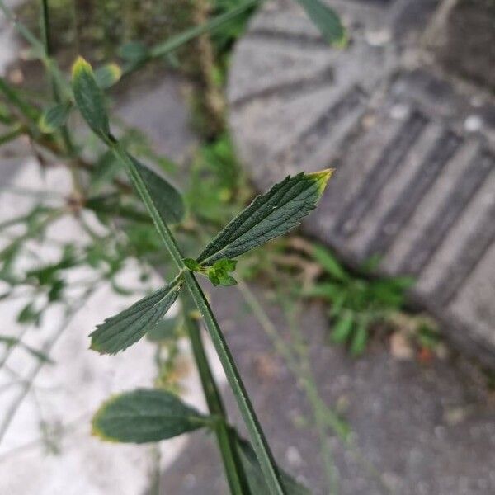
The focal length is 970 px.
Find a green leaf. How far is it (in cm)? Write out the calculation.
Position in the image: (268, 217)
Edges: (199, 261), (331, 172)
Span in the image = sqrt((331 - 199)^2 + (261 - 172)^2) = 159 px
True span ≈ 4.1 cm
Distance from the camera = focal length * true span / span in the image = 970 * 4.1 / 159 = 25.0 cm
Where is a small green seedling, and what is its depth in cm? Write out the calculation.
Position in the image: (355, 299)
Edges: (313, 256), (382, 321)
Span in the image = sqrt((382 - 313)^2 + (321 - 256)^2) = 95 px
True span ≈ 6.4 cm
Distance from the camera = focal length * true span / span in the image = 970 * 6.4 / 95 = 65.3 cm
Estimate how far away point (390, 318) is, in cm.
64.8
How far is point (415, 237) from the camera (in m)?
0.61
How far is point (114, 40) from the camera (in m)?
0.85
